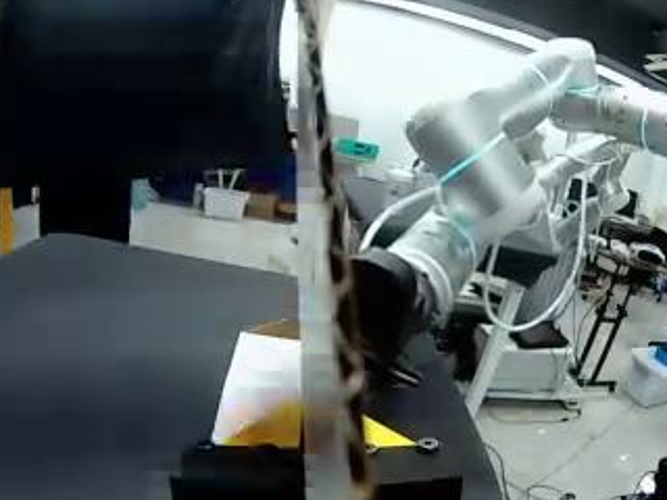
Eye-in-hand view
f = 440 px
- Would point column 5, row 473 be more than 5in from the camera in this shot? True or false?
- true
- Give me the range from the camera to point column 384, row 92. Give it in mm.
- approx. 4600mm
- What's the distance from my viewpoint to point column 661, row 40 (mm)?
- approx. 3820mm
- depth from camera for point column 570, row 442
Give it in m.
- approx. 1.567m
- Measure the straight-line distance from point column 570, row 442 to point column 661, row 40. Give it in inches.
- approx. 198.9in
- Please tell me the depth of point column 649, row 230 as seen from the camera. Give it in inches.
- approx. 170.3in
